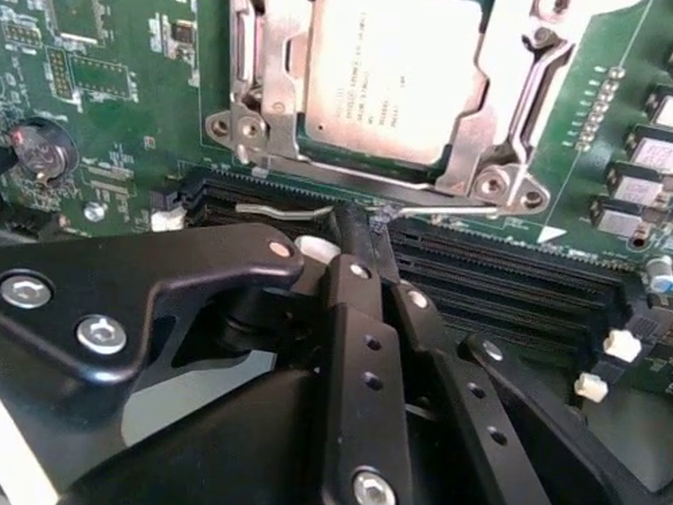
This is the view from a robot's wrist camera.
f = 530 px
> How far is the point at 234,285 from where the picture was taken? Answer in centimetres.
10.1 centimetres.
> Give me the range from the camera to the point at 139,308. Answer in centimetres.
7.9 centimetres.
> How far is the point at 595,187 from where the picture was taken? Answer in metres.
0.146 metres.
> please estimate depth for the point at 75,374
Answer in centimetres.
6.5 centimetres.
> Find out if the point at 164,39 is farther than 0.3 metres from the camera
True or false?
False.
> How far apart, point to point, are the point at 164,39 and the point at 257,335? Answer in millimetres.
92 millimetres.
